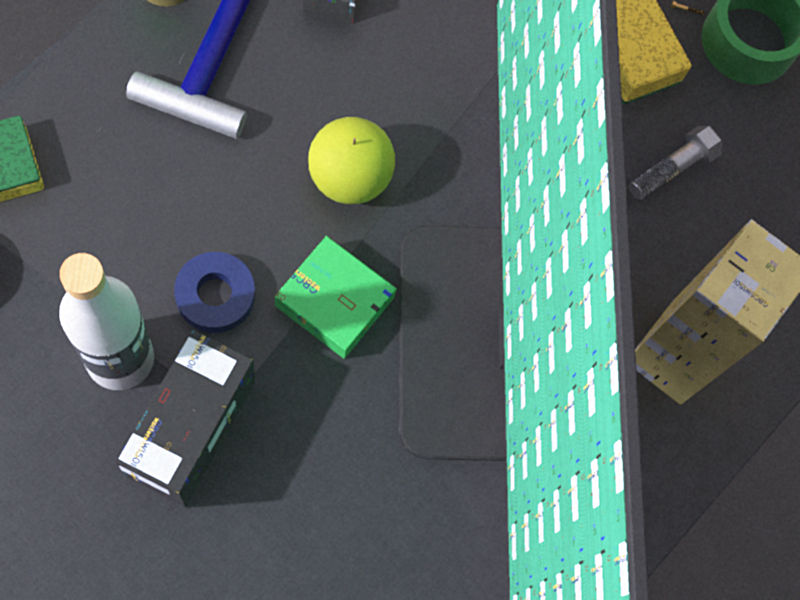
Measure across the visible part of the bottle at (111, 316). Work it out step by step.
Actual size ≈ 5.7 cm
Edges: (69, 337), (136, 304)
Apparent size = √((136 - 69)² + (337 - 304)²) = 75 px
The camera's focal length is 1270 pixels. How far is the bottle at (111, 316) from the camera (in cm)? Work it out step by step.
Depth = focal length · actual size / apparent size = 1270 · 5.7 / 75 = 96.5 cm
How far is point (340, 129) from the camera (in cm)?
114.2
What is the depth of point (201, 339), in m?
1.065
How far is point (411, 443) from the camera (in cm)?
112.1
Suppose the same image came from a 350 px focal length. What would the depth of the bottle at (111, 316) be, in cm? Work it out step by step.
Depth = focal length · actual size / apparent size = 350 · 5.7 / 75 = 26.6 cm
